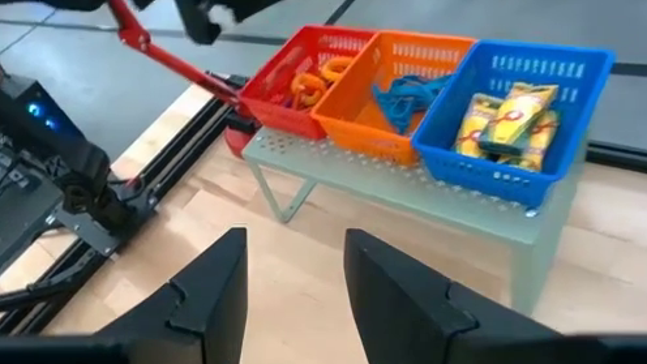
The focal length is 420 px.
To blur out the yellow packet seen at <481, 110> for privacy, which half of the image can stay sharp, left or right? left
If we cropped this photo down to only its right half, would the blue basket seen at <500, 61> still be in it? yes
